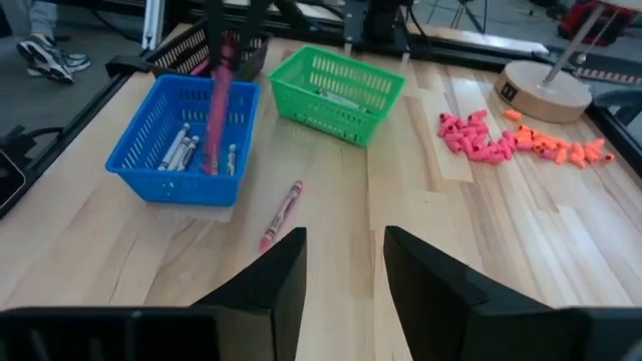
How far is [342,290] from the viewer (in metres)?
0.280

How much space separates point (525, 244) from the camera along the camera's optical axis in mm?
340

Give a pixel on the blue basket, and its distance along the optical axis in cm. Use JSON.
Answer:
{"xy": [150, 150], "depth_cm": 33.5}

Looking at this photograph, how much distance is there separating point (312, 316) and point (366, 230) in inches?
4.05

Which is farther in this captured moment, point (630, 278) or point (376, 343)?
point (630, 278)

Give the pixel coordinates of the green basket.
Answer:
(336, 95)

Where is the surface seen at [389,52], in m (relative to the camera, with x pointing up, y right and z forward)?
(0.233, 0.128, 0.585)

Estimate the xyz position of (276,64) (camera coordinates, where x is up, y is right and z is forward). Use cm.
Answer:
(19.0, -6.8, 52.7)

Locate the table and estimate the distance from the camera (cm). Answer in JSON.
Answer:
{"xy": [470, 251], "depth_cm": 32.6}

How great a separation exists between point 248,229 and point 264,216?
0.021m

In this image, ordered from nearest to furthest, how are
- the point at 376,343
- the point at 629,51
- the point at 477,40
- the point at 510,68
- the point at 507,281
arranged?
the point at 376,343 < the point at 507,281 < the point at 510,68 < the point at 477,40 < the point at 629,51

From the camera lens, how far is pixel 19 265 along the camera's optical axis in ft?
0.853

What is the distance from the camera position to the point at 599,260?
0.338 meters

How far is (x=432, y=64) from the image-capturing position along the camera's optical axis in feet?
1.961

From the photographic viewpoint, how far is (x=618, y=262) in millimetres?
340

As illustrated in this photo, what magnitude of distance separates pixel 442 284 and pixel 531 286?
1.011 feet

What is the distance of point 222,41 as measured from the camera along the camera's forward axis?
0.183 meters

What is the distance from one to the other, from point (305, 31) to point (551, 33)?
341.5 cm

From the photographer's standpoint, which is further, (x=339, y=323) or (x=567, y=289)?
(x=567, y=289)

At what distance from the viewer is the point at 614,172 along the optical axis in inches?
17.43
